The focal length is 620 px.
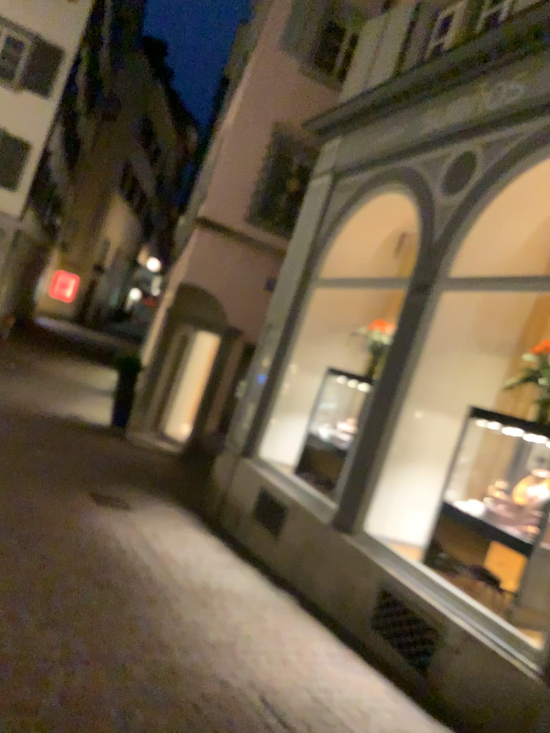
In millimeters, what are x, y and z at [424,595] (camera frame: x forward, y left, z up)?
(3816, -920, -1456)

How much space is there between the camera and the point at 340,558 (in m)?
4.67

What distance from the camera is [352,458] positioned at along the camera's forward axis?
16.3 ft

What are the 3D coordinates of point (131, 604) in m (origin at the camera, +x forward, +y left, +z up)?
(3.68, 0.84, -1.45)

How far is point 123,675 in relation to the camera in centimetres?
278

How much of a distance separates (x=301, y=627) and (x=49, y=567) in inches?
65.8

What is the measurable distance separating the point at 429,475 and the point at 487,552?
2.61 ft

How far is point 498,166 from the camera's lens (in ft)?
14.7

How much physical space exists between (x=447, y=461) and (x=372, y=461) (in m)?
0.63

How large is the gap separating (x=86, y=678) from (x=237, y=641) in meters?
1.14

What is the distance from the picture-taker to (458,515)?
4.18 m

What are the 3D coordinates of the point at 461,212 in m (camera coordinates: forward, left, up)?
(4.70, -1.42, 1.11)

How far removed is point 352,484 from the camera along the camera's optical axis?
4824 millimetres

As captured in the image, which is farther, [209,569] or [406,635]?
[209,569]

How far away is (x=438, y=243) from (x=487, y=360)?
99cm

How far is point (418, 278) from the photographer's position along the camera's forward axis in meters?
4.91

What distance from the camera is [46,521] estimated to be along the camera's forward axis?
4.68 metres

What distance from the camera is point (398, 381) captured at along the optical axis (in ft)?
15.8

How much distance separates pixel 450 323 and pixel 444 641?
7.66ft
